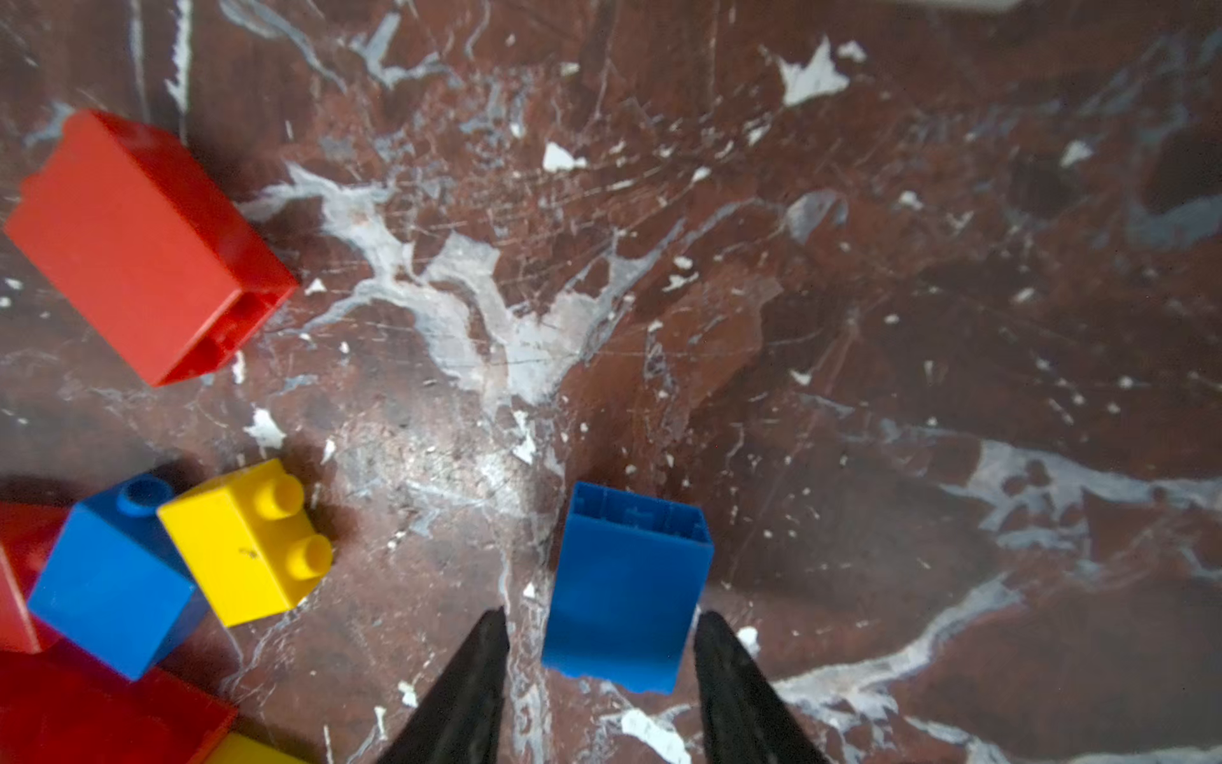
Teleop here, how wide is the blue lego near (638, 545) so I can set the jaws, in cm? roughly 3.1 centimetres
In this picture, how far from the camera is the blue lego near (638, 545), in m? 0.092 metres or so.
